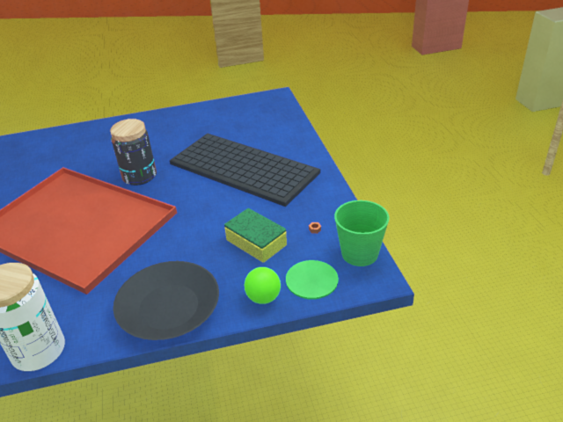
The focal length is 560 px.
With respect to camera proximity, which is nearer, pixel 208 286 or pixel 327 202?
pixel 208 286

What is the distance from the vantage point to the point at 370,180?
2197 mm

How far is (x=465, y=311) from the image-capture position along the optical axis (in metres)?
1.661

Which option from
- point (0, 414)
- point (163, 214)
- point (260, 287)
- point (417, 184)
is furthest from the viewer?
point (417, 184)

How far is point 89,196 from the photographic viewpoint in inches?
44.34

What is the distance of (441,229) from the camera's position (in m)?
1.953

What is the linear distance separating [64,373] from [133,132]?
19.04 inches

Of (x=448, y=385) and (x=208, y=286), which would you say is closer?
(x=208, y=286)

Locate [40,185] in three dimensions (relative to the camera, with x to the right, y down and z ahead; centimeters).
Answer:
(-50.6, -5.3, 115.4)

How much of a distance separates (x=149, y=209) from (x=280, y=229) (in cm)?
28.3

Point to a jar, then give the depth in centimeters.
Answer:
(20,316), 72.8 centimeters

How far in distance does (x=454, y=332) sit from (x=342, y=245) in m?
0.833

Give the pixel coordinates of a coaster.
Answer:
(311, 280)

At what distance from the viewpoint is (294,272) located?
926mm

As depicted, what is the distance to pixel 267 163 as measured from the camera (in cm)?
116.6

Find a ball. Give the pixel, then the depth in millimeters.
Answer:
(262,285), 843 millimeters

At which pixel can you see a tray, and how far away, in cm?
(74, 228), 104.8 cm

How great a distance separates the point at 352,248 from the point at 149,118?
71.1 centimetres

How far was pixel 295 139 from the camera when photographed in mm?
1263

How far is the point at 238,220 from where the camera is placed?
3.233ft

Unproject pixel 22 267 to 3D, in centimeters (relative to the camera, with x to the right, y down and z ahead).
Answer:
(-35.5, 7.8, 75.0)
